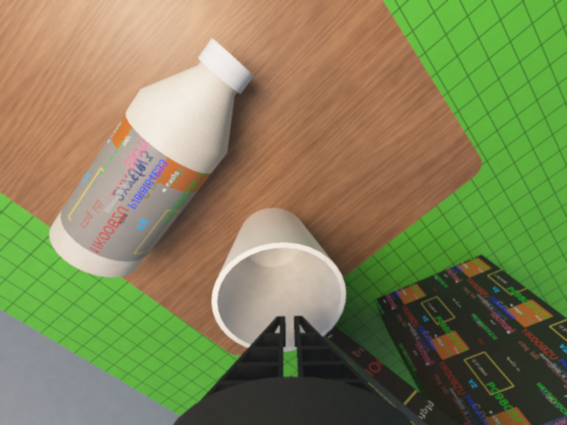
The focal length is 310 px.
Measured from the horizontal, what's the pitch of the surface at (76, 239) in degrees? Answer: ~18 deg
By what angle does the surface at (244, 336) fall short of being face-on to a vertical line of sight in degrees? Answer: ~80 deg
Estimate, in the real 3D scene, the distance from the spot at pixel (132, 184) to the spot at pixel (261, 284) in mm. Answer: ~122 mm
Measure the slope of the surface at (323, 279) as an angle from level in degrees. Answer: ~81 deg
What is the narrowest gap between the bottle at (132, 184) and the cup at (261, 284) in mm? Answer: ~41 mm
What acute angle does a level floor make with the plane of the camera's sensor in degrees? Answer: ~23 deg
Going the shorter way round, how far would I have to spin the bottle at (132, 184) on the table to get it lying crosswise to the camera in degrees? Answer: ~50 deg
